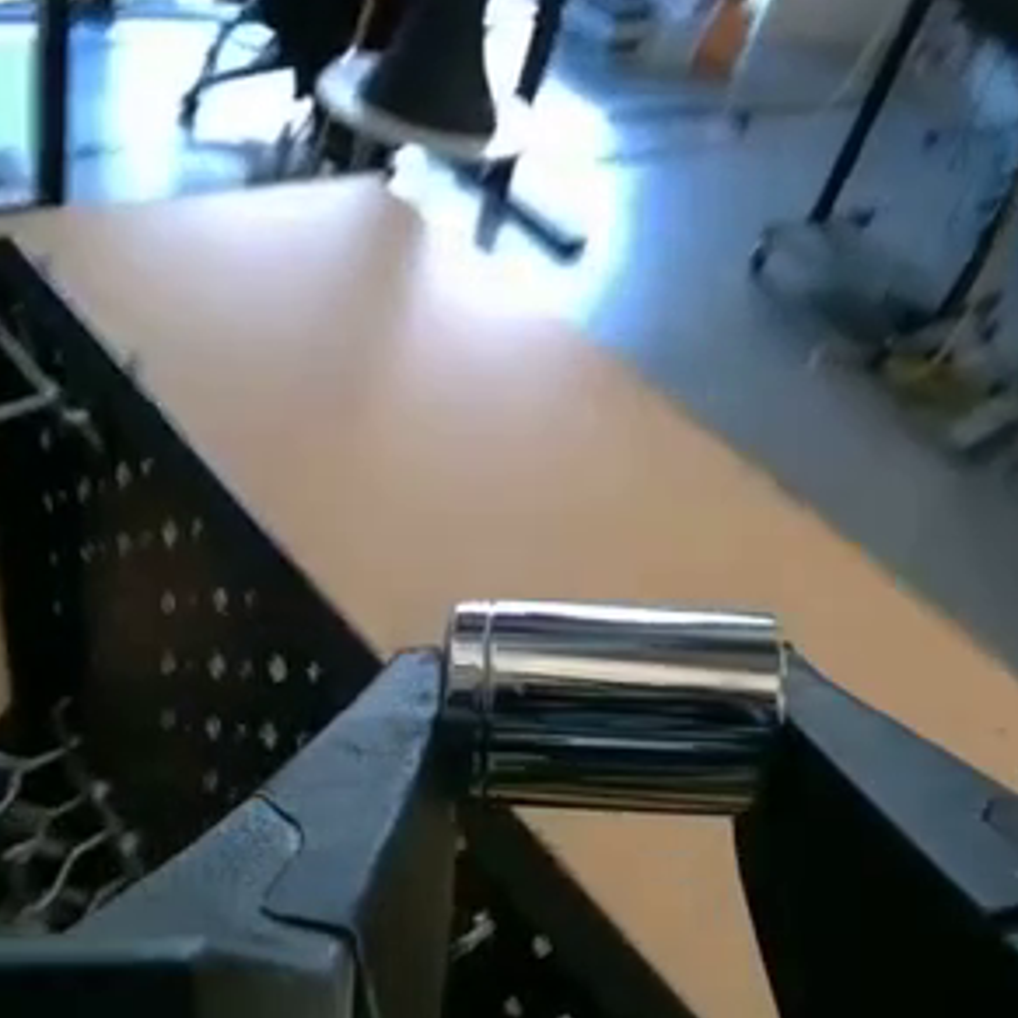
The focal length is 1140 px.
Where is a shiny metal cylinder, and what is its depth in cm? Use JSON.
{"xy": [617, 704], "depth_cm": 9.0}
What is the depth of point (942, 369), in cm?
331.1
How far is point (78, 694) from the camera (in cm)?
39.0
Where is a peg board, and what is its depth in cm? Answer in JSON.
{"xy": [173, 659], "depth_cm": 30.4}
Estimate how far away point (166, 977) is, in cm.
3.5
